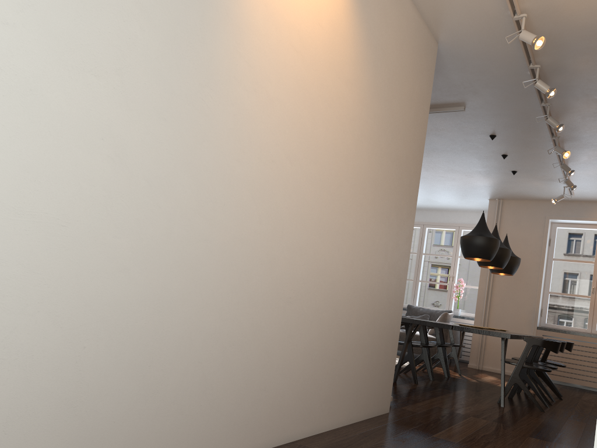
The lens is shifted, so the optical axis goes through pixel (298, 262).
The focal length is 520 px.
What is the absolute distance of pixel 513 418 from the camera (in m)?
4.26

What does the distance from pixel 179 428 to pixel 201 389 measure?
164 mm

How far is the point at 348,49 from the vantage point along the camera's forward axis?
277 cm

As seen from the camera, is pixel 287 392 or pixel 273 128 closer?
pixel 273 128

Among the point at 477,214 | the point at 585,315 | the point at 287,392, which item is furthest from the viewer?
the point at 585,315

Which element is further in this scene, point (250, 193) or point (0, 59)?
point (250, 193)

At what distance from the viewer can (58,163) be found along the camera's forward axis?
1.44 m

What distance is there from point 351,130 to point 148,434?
1.90 m

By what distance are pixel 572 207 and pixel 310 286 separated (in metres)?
6.74

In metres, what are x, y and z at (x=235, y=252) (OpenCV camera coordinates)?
(-0.26, -0.04, 2.12)

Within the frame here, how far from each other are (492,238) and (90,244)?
4682mm

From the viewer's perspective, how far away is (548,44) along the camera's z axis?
3.70m

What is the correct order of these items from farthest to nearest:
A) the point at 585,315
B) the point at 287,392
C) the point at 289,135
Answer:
the point at 585,315 → the point at 287,392 → the point at 289,135

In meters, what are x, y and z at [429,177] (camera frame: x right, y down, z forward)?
(1.98, -1.28, 7.76)

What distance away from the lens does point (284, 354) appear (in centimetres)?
250

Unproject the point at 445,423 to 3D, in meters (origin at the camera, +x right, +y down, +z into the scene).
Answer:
(1.04, 1.14, 3.64)

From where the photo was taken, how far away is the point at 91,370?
159cm

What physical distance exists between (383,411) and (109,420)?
2.40 m

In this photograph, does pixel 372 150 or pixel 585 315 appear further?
pixel 585 315

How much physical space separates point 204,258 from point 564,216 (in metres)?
7.46

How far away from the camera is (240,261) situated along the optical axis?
2150 mm

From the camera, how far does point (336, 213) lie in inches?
111

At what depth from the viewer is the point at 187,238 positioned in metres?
1.88
